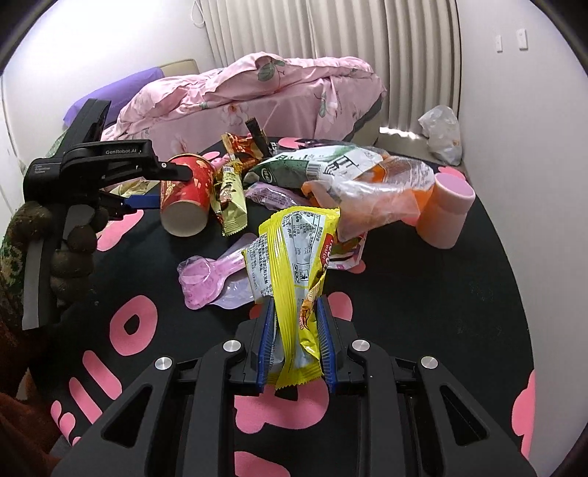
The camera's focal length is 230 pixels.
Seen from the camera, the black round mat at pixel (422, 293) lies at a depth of 16.9 cm.
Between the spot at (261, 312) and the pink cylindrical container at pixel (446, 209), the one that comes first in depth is the spot at (261, 312).
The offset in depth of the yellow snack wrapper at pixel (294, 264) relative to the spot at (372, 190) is -3.9 cm.
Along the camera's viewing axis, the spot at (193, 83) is 64.8 cm out.
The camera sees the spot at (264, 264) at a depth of 12.4 cm.
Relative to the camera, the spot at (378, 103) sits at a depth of 126.2 cm.
